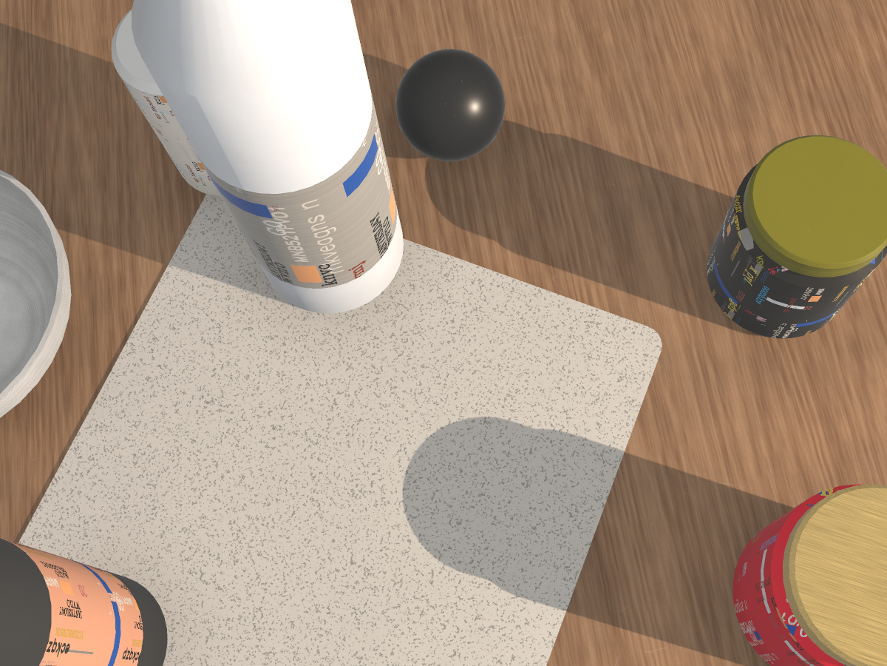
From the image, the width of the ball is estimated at 6.4 cm.
